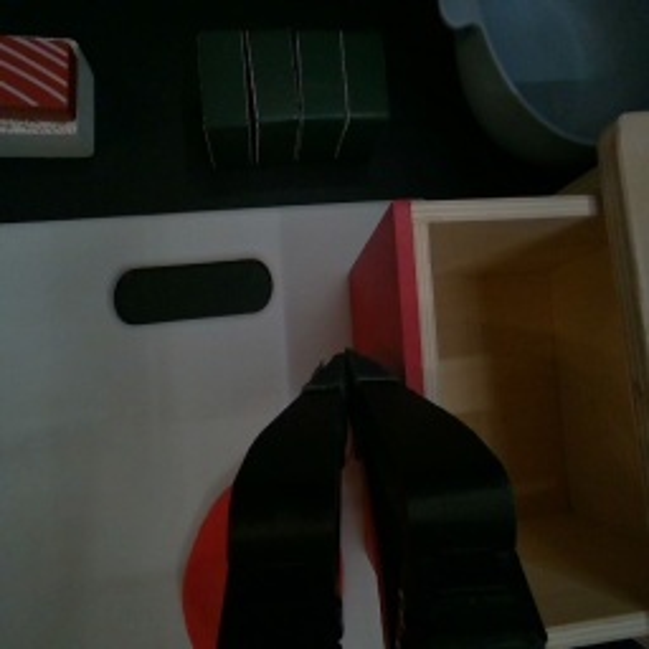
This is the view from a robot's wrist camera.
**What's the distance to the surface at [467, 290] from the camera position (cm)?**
21.7 centimeters

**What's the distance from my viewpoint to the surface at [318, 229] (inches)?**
8.6 inches

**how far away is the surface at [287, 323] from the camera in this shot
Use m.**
0.210 meters

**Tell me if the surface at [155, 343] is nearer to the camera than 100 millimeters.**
no

